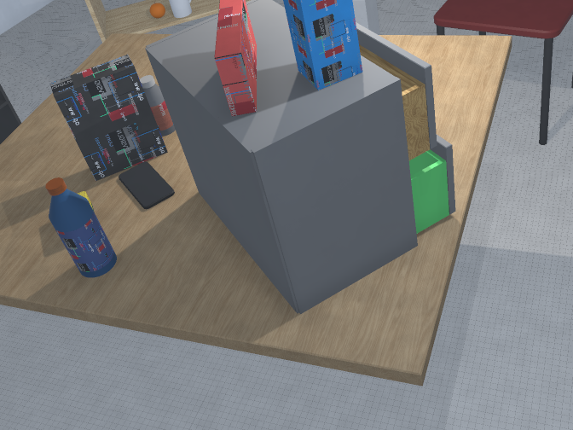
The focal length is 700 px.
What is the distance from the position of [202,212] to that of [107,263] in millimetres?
198

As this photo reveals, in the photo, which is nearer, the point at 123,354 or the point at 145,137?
the point at 145,137

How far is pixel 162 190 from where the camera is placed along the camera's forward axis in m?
1.367

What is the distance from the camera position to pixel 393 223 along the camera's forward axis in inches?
42.33

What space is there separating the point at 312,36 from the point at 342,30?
0.043 m

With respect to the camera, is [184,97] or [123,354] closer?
[184,97]

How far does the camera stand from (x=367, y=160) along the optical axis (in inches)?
38.44

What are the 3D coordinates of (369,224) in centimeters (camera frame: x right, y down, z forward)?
(12.5, 1.5, 104.9)

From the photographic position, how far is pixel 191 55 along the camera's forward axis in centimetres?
109.5

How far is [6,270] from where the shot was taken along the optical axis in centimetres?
129.5

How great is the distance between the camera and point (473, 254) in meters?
2.209

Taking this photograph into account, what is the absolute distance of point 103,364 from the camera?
7.156 ft

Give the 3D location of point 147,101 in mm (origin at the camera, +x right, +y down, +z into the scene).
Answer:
(-276, -224, 1391)

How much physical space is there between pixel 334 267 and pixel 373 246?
72 millimetres

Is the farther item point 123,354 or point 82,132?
point 123,354

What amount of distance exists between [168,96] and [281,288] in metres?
0.372

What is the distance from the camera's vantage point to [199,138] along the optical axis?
1.101 meters
